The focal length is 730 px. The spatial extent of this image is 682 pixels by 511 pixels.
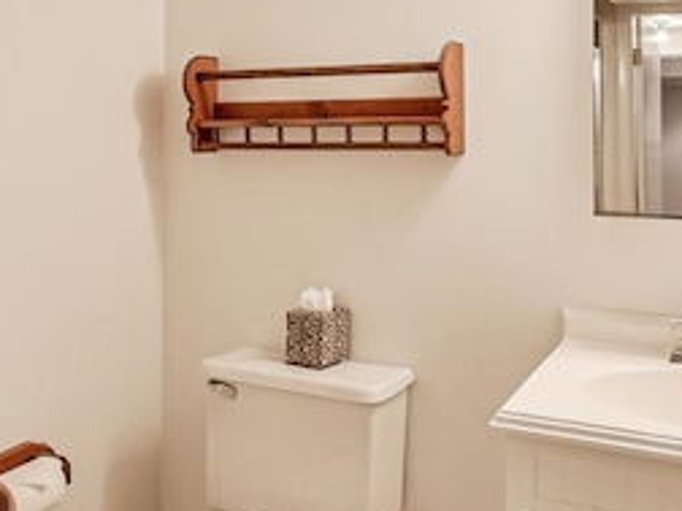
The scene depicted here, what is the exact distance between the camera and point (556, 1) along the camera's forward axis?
1687 mm

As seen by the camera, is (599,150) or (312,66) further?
(312,66)

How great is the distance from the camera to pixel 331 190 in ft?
6.70

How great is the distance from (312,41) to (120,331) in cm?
99

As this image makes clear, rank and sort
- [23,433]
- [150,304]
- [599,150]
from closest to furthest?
1. [599,150]
2. [23,433]
3. [150,304]

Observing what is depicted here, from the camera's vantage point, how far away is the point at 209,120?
2169mm

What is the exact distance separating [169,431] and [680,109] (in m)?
1.75

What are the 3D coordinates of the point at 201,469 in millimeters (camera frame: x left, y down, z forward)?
(400, 643, 2321)

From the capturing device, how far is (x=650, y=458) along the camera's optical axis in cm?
116

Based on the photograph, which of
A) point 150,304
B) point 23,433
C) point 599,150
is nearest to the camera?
point 599,150

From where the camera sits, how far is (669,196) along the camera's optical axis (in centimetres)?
159

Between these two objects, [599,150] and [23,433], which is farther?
[23,433]

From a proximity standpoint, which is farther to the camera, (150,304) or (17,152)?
(150,304)

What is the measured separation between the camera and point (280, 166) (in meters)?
2.13

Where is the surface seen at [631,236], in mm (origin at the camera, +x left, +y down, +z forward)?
(-686, -45, 1637)

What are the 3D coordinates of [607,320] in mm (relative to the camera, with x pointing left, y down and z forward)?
(-631, 151, 1653)

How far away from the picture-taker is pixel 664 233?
1.60m

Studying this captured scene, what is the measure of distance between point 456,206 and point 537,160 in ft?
0.79

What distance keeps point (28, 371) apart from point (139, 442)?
46 cm

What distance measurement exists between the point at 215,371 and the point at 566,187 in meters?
1.02

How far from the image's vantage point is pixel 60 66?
6.59 feet

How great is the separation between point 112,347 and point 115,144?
575 mm

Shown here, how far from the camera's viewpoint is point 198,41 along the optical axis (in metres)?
2.25
